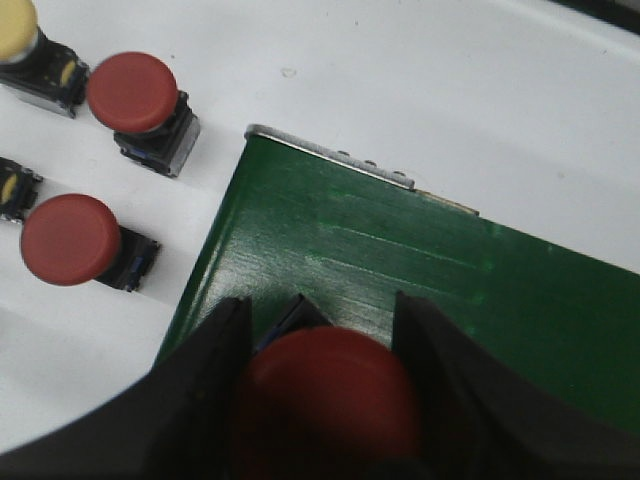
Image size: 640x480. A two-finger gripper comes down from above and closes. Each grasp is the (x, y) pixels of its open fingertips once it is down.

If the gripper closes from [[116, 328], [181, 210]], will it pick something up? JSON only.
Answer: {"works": false, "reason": "slips"}

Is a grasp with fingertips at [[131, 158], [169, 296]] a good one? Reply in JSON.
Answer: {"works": false, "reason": "slips"}

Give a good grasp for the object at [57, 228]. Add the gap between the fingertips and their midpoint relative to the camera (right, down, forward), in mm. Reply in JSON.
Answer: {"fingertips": [[64, 309], [121, 188]], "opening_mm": 61, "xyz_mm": [-105, 14, 229]}

